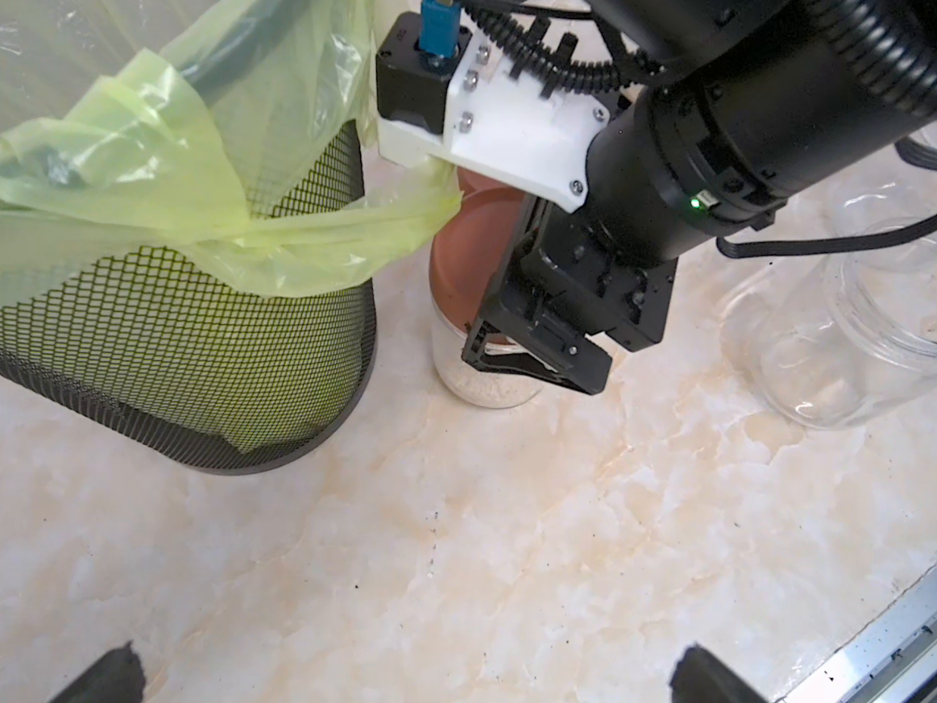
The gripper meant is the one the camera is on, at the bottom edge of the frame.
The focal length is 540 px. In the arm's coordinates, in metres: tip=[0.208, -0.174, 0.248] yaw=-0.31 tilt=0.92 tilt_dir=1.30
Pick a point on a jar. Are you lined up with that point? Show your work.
Jar: at (868, 334)
Going straight down, the gripper lands at: (429, 665)
Gap right in the image ≈ 0.228 m
Gap up in the image ≈ 0.140 m
Image right, in the arm's axes = (cos(yaw), sin(yaw)) = (cos(-0.31), sin(-0.31)) = (0.952, -0.305)
Image up, in the arm's axes = (-sin(yaw), cos(yaw)) = (0.305, 0.952)
Move = gap right × image right + gap up × image up = 0.228 × (0.952, -0.305) + 0.140 × (0.305, 0.952) = (0.260, 0.064) m
Target = tip + move = (0.208, -0.174) + (0.260, 0.064) = (0.468, -0.110) m
Length of the move = √(0.260² + 0.064²) = 0.268 m
Lined up (within 0.02 m)? 0.268 ≥ 0.02, so no
